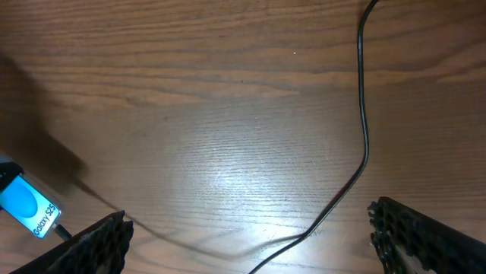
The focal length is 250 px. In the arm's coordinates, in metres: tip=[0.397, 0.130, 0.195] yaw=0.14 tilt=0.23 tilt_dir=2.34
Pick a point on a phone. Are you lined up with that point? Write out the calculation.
Phone: pixel (24, 202)
Spot straight below the gripper: (265, 124)
Error right in the image ≈ -0.294 m
Error up in the image ≈ -0.099 m
Image right, in the arm's axes = (cos(yaw), sin(yaw)) = (cos(0.14), sin(0.14)) = (0.990, 0.140)
Image up, in the arm's axes = (-sin(yaw), cos(yaw)) = (-0.140, 0.990)
Move = error right × image right + error up × image up = -0.294 × (0.990, 0.140) + (-0.099) × (-0.140, 0.990) = (-0.277, -0.139) m
Goal = tip + move = (0.397, 0.130) + (-0.277, -0.139) = (0.120, -0.009) m
Length of the move = √((-0.277)² + (-0.139)²) = 0.310 m
Lined up (within 0.02 m)? 0.310 ≥ 0.02, so no
